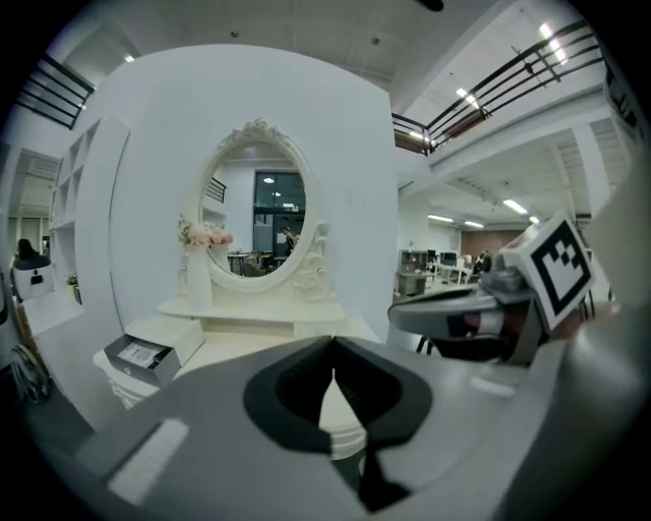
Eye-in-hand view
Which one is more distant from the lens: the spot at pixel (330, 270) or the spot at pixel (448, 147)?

spot at pixel (448, 147)

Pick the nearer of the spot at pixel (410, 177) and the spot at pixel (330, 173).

spot at pixel (330, 173)

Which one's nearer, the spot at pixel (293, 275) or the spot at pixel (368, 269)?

spot at pixel (293, 275)

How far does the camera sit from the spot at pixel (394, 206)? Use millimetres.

671

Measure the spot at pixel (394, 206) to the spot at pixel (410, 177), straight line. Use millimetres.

2472

